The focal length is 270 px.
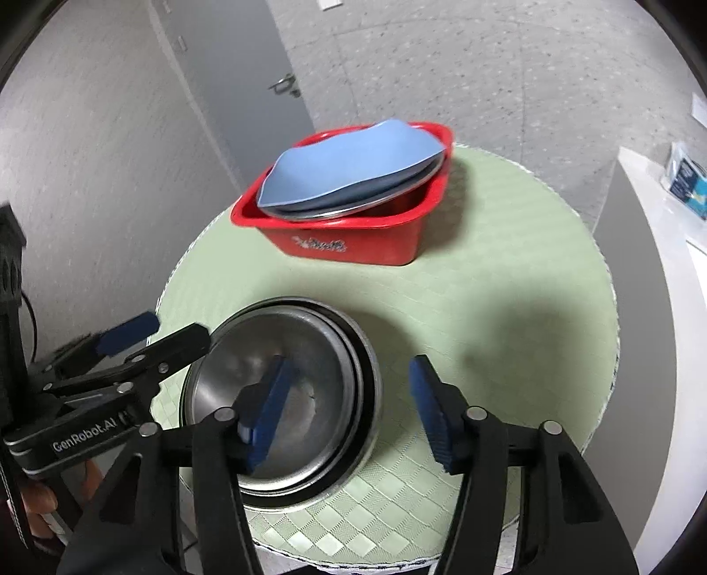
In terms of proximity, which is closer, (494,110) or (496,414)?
(496,414)

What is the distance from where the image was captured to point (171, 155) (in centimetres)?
123.0

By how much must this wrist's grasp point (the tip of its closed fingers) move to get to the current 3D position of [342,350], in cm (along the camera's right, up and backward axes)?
(-0.5, 0.3, -2.3)

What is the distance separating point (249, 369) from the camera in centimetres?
17.5

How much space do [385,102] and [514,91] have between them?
17.33 inches

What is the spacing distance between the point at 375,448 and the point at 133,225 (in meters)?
1.698

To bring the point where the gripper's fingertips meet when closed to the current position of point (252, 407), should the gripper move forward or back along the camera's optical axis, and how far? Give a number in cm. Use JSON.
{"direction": "back", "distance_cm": 4.9}

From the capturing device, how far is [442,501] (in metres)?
0.131

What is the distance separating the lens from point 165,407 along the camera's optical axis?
0.743 feet

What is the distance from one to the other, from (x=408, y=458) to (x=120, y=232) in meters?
1.722

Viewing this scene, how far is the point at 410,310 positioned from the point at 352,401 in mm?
117

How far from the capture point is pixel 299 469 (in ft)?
0.379

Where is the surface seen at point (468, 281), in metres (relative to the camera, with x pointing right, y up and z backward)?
(0.106, 0.007, -0.232)

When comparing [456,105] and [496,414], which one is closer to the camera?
[496,414]

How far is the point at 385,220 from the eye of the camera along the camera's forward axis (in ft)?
0.622

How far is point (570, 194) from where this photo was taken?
648 millimetres

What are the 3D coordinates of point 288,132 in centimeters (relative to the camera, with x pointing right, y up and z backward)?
(-30.3, 76.8, -115.9)

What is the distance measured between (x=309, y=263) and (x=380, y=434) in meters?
0.191

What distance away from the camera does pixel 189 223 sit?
1506mm

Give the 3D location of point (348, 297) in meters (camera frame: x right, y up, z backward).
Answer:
(-0.002, -0.007, -0.257)

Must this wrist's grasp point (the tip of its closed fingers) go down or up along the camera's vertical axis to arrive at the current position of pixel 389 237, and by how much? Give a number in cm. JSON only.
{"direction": "up", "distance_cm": 7.9}

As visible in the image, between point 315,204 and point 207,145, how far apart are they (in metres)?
1.713

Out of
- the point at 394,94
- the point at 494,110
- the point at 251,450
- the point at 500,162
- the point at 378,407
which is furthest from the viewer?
the point at 394,94

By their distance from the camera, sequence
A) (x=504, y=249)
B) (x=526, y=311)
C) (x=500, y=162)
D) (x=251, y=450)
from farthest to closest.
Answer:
(x=500, y=162)
(x=504, y=249)
(x=526, y=311)
(x=251, y=450)

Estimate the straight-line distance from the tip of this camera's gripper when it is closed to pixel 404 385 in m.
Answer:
0.083

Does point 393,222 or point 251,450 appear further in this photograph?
point 393,222

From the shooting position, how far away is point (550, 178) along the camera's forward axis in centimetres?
66.2
